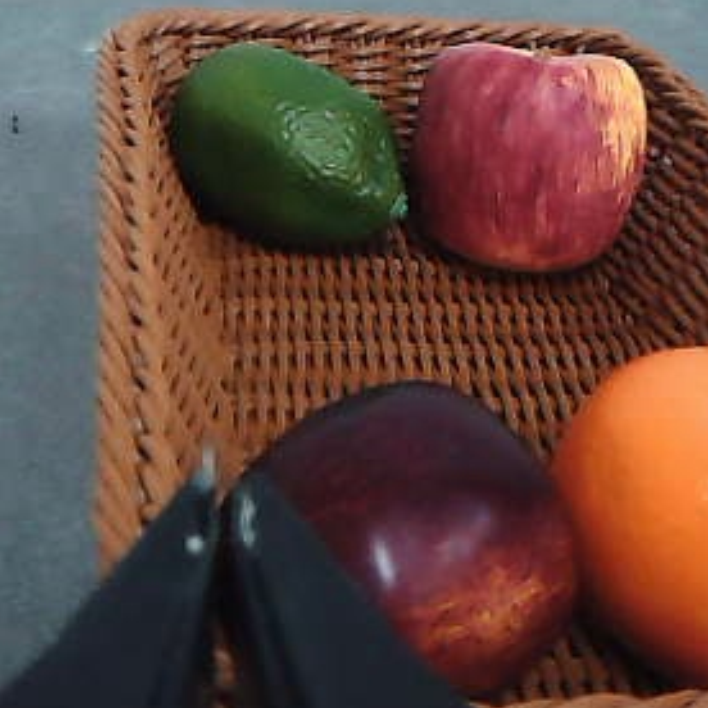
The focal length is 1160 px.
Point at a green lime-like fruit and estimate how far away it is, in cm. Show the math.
Position in the image: (283, 147)
Opposite edges: (174, 96), (406, 212)
Size in the image = √((406 − 174)² + (212 − 96)²) = 259 px
Actual size ≈ 8.4 cm
Distance from the camera = focal length × actual size / size in the image = 1160 × 8.4 / 259 = 37.6 cm
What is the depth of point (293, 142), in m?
0.353
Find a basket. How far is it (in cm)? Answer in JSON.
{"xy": [155, 260], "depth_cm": 27.5}
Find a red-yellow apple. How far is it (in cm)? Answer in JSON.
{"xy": [529, 152], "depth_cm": 33.8}
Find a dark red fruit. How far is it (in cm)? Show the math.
Position in the image: (434, 529)
Opposite edges: (340, 401), (553, 640)
Size in the image = √((553 − 340)² + (640 − 401)²) = 320 px
Actual size ≈ 5.7 cm
Distance from the camera = focal length × actual size / size in the image = 1160 × 5.7 / 320 = 20.7 cm
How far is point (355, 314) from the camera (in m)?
0.354
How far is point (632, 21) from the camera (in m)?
0.628
